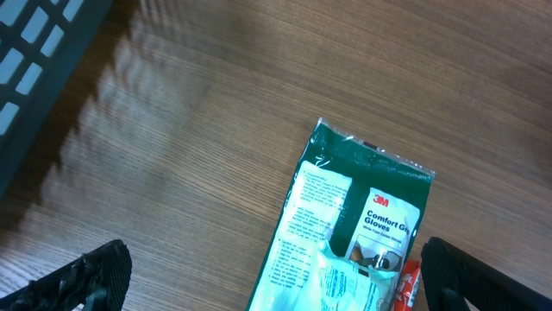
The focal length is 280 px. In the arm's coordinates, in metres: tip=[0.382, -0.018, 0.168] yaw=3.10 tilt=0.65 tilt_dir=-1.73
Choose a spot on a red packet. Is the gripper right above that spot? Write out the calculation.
Red packet: pixel (407, 288)
Spot straight below the gripper: (259, 226)
Gap right in the picture ~ 0.132 m
Gap up in the picture ~ -0.053 m
Picture right, in the arm's axes = (cos(yaw), sin(yaw)) = (cos(3.10), sin(3.10)) = (-0.999, 0.042)
Picture up, in the arm's axes = (-sin(yaw), cos(yaw)) = (-0.042, -0.999)
Move = gap right * picture right + gap up * picture up = 0.132 * (-0.999, 0.042) + (-0.053) * (-0.042, -0.999) = (-0.130, 0.058) m
New position = tip + move = (0.382, -0.018) + (-0.130, 0.058) = (0.252, 0.040) m
Distance to move = sqrt((-0.130)**2 + 0.058**2) = 0.142 m
Lined up (within 0.02 m)? 0.142 >= 0.02, so no
